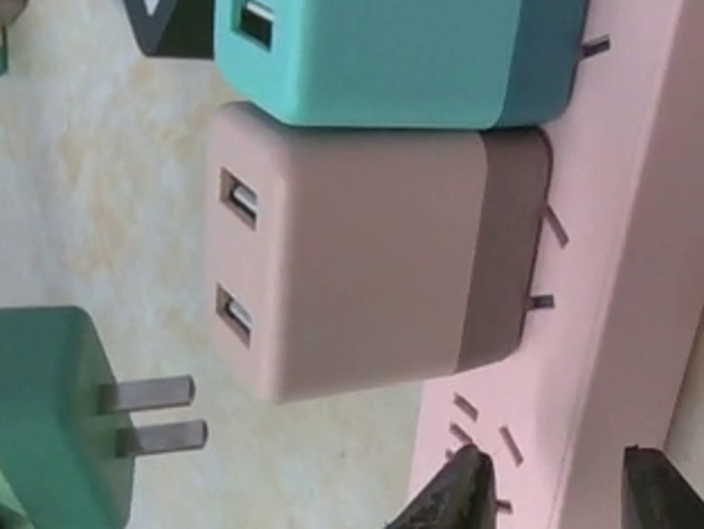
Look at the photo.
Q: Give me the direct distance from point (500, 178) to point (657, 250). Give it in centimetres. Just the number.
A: 2.7
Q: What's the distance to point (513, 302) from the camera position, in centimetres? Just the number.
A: 15.8
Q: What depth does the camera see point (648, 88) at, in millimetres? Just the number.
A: 133
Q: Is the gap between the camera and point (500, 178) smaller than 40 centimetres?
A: Yes.
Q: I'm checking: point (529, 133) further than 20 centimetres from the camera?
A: No.
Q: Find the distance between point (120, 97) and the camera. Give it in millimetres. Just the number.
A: 415
